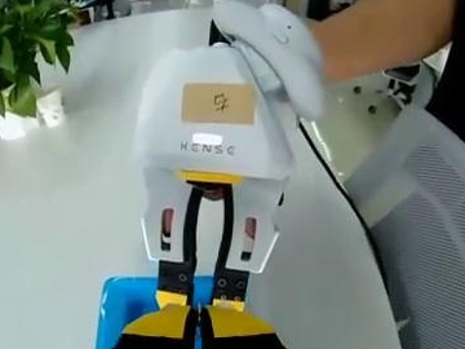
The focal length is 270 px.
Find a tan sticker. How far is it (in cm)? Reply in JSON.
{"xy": [221, 104], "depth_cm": 9.3}
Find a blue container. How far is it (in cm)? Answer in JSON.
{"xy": [127, 295], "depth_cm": 25.1}
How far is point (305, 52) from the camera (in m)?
0.085
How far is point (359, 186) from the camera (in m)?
0.355
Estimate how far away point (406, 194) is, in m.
0.292
